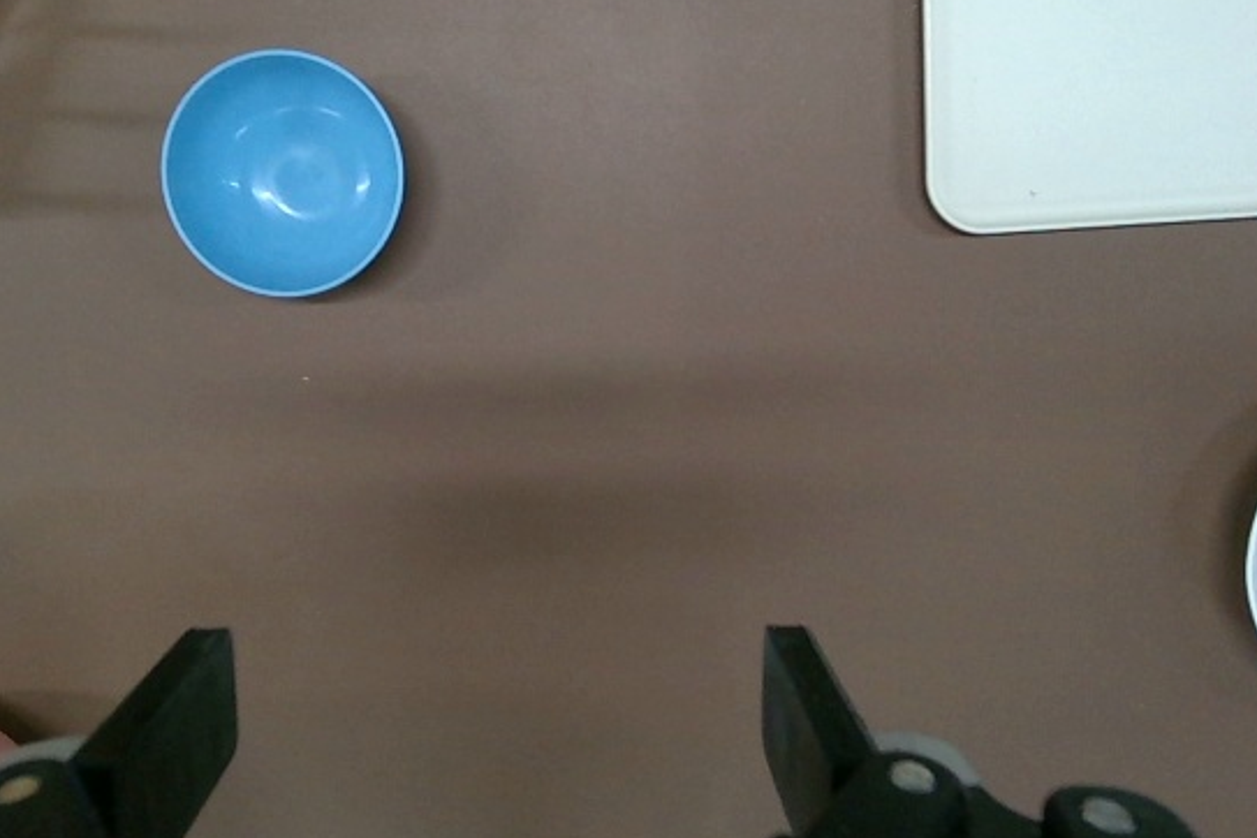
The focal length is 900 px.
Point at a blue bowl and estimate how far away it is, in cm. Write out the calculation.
Location: (281, 158)
Opposite edges: (283, 49), (283, 295)
Size in pixels = 295 − 49 = 246 px
Actual size ≈ 13.6 cm
Depth = focal length × actual size ÷ size in pixels = 900 × 13.6 ÷ 246 = 49.8 cm
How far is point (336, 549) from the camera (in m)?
0.568
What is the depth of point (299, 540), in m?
0.568
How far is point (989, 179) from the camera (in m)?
0.530
